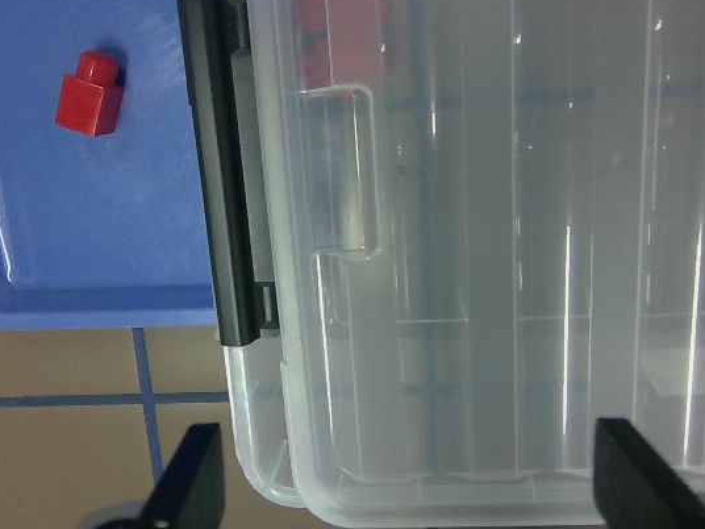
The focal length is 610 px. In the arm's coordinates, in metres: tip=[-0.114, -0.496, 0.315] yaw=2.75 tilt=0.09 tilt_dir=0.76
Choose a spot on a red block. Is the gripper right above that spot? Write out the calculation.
Red block: pixel (88, 100)
Going straight down, the gripper lands at: (390, 211)
Gap right in the picture ≈ -0.212 m
Gap up in the picture ≈ 0.090 m
Picture right, in the arm's axes = (cos(yaw), sin(yaw)) = (cos(2.75), sin(2.75)) = (-0.924, 0.382)
Picture up, in the arm's axes = (-sin(yaw), cos(yaw)) = (-0.382, -0.924)
Move = gap right × picture right + gap up × picture up = -0.212 × (-0.924, 0.382) + 0.090 × (-0.382, -0.924) = (0.162, -0.164) m
New position = tip + move = (-0.114, -0.496) + (0.162, -0.164) = (0.048, -0.660) m
Distance to move = √(0.162² + (-0.164)²) = 0.231 m
Lined up (within 0.02 m)? 0.231 ≥ 0.02, so no
